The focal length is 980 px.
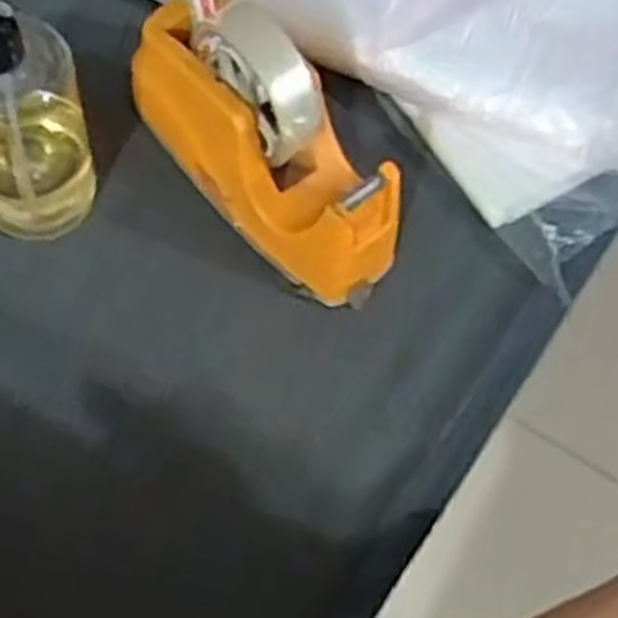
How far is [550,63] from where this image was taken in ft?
1.978

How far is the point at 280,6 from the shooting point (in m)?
0.624

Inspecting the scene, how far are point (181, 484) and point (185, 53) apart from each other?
24.4 centimetres

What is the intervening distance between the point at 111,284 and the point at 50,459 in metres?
0.110

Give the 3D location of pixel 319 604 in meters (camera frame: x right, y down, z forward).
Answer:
(0.005, 0.168, 0.548)

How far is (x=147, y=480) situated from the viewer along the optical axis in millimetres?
546

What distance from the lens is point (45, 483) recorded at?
21.41 inches

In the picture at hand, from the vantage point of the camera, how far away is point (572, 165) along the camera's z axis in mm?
599

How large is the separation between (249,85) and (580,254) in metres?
0.226

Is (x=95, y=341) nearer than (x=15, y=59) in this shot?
No

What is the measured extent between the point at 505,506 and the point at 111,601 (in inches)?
36.55

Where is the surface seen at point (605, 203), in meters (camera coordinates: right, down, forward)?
(0.173, -0.061, 0.605)

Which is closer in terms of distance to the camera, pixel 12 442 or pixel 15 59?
pixel 15 59

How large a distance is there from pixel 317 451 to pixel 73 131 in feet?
0.787

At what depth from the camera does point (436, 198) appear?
61.1 centimetres

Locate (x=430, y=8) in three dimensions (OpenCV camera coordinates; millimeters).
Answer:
(71, -180, 612)

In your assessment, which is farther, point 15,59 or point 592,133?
point 592,133

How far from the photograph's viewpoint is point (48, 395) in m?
0.548

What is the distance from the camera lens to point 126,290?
22.69 inches

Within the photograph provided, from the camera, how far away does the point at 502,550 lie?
4.554ft

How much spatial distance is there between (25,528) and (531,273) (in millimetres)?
335
